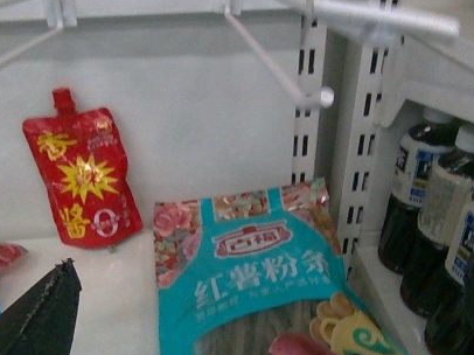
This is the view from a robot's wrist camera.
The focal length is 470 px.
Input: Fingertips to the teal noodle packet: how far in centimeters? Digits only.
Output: 27.9
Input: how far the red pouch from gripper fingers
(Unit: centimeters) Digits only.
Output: 42.6
